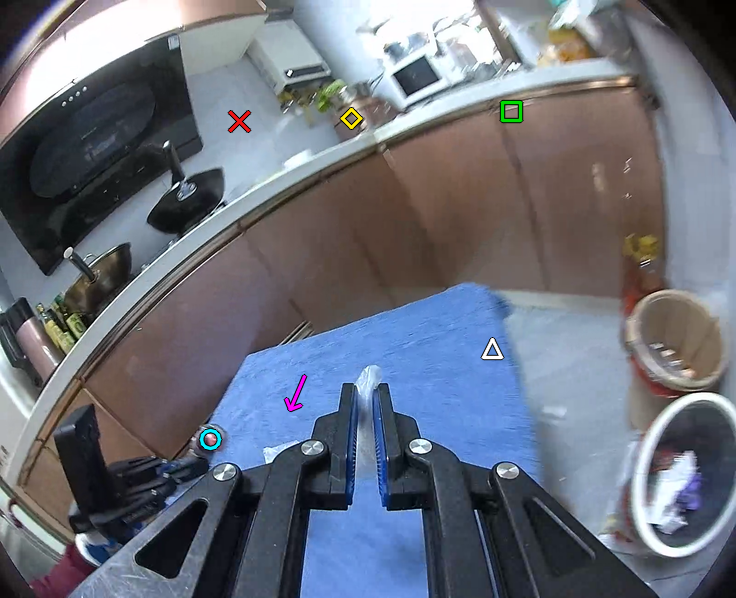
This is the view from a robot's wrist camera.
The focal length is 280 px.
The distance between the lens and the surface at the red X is 40.9 inches.
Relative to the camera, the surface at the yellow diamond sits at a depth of 43.9 inches.
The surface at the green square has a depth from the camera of 20.5 inches.
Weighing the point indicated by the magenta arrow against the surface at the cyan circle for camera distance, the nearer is the surface at the cyan circle.
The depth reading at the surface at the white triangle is 13.0 inches.
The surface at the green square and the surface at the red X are 47.4 inches apart.
